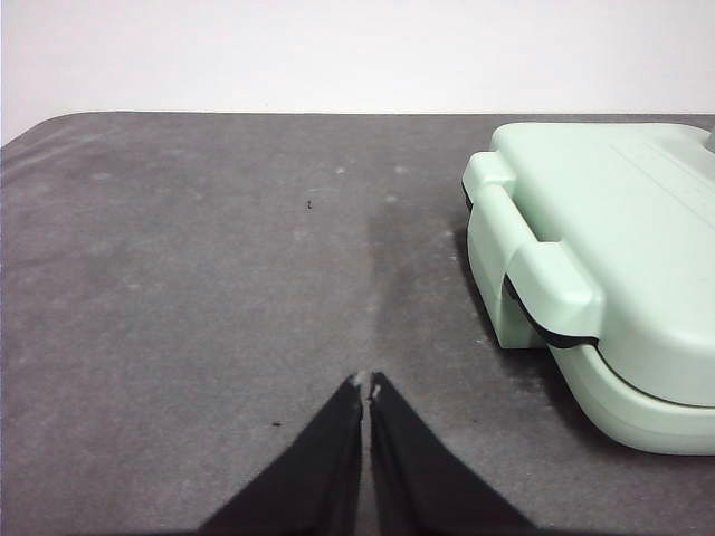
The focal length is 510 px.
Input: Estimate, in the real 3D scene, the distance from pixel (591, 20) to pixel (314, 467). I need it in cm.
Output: 73
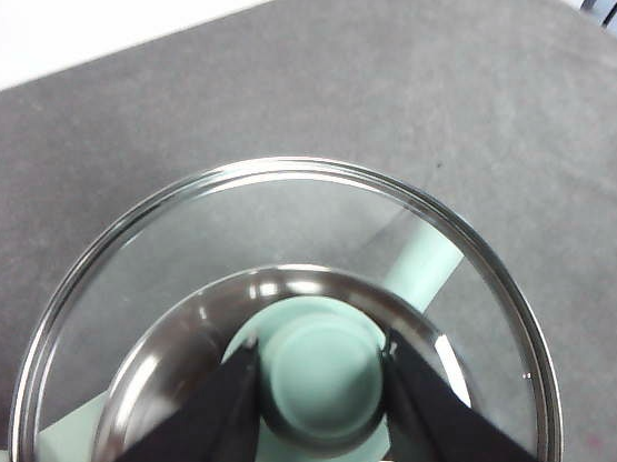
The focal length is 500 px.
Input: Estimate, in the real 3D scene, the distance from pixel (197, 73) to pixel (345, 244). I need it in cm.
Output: 23
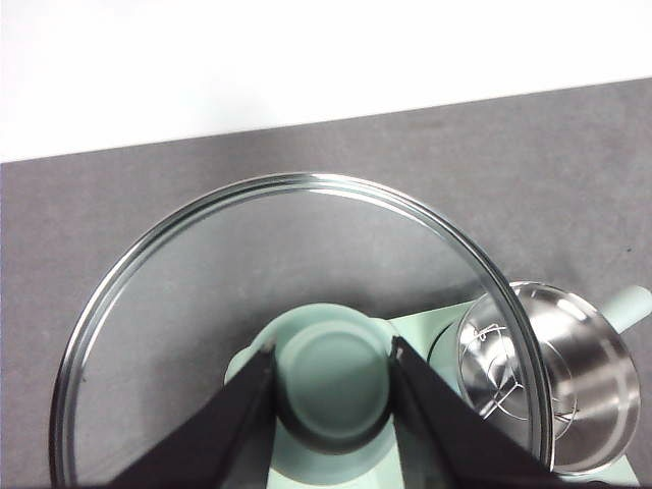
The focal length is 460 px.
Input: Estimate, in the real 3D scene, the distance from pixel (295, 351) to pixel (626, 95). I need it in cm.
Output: 86
